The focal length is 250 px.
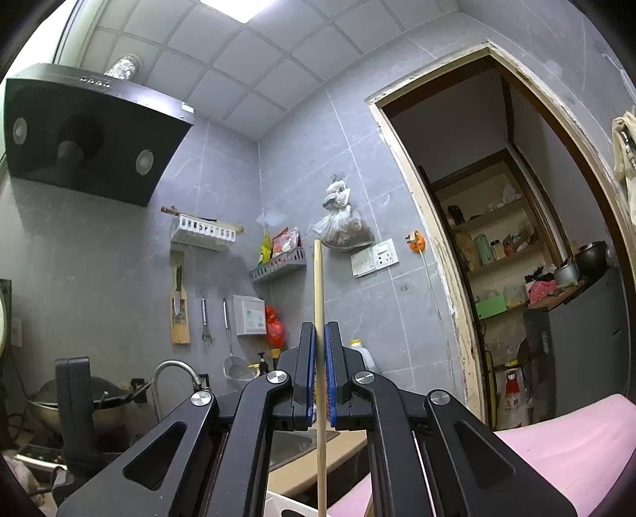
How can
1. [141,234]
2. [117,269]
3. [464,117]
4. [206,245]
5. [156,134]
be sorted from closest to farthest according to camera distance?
[156,134] → [117,269] → [141,234] → [206,245] → [464,117]

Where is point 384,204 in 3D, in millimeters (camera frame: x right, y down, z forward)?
(248, -219, 834)

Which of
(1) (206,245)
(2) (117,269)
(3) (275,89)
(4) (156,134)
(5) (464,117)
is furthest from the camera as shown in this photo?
(5) (464,117)

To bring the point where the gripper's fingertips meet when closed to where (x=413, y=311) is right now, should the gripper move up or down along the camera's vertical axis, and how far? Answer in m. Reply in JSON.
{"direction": "down", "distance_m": 0.106}

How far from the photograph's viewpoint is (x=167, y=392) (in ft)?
2.045

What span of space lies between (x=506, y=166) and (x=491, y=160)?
145mm

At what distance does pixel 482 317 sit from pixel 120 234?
2.111m

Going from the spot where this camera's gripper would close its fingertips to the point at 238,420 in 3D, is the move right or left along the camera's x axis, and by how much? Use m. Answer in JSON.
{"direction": "left", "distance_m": 0.023}

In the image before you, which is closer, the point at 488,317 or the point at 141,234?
the point at 141,234

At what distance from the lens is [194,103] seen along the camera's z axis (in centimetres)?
108.7

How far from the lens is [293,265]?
3.243 feet

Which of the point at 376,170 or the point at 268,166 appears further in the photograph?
the point at 268,166

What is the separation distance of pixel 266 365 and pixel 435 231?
2.459ft

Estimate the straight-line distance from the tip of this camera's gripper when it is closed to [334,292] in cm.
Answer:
79.1

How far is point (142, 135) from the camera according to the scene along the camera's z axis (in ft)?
1.597

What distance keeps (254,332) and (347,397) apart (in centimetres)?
90.8

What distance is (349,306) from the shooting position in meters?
0.865

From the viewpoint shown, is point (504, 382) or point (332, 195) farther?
point (504, 382)

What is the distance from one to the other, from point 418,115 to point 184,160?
149.0 cm

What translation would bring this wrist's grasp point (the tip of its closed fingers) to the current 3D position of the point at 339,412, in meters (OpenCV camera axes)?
(0.006, 0.010, -0.062)

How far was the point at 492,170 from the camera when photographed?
1.589 metres

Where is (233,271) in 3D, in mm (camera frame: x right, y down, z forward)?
(-360, 24, 1026)

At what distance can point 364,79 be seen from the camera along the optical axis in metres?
0.971

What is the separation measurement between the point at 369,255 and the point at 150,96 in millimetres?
882

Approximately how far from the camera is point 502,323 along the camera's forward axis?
56.61 inches

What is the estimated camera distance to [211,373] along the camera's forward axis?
773 millimetres

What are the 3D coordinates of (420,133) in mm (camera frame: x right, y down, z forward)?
(792, -995, 1530)
